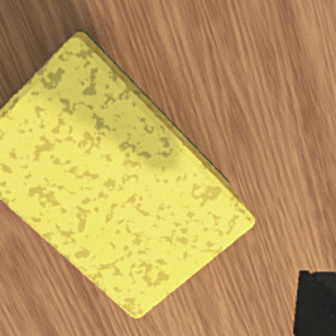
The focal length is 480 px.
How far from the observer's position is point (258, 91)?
0.194m

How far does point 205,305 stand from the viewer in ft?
0.735

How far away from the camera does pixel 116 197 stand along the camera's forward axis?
0.160 meters

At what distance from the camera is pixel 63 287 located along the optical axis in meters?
0.212

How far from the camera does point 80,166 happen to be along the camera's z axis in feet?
0.508

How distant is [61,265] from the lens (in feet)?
0.684

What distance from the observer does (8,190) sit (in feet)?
0.506
